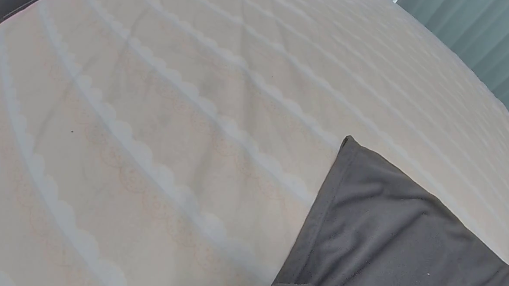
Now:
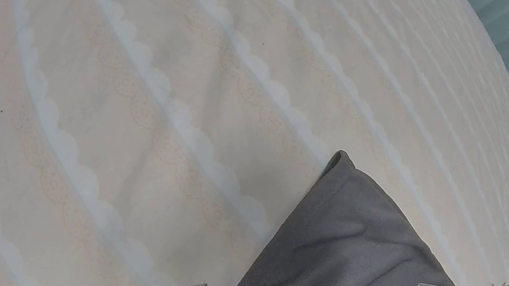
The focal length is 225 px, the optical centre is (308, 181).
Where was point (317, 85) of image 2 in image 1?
[317, 98]
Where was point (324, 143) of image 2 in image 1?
[333, 135]
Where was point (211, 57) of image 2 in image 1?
[239, 87]
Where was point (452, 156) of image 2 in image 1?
[435, 136]
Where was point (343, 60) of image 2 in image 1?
[329, 80]
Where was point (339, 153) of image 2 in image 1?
[347, 137]
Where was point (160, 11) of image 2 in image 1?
[194, 61]
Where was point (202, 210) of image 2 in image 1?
[258, 185]
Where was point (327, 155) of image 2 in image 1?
[338, 142]
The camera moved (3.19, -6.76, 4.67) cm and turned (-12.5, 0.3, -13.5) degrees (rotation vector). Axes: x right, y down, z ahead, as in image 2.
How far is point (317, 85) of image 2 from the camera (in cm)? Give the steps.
Match in image 1: (317, 98)
Lens distortion: small
Corrected for the turn = (317, 98) rotated by (12.5, -0.3, 13.5) degrees = (344, 42)
Parallax in y = 42 - 85 = -43 px
Pixels from centre = 42 - 181 = -139 px
Depth = (focal length * move down - pixels from centre * move ahead) / parallax = (225 * (-6.76) - (-139) * 4.67) / (-43) = (-1521 - (-649.13)) / (-43) = -871.87 / (-43) = 20.3 cm
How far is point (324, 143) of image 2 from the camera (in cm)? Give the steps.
Match in image 1: (333, 135)
Lens distortion: small
Corrected for the turn = (333, 135) rotated by (12.5, -0.3, 13.5) degrees = (350, 89)
Parallax in y = 89 - 143 = -54 px
Pixels from centre = 89 - 181 = -92 px
Depth = (focal length * move down - pixels from centre * move ahead) / parallax = (225 * (-6.76) - (-92) * 4.67) / (-54) = (-1521 - (-429.64)) / (-54) = -1091.36 / (-54) = 20.2 cm
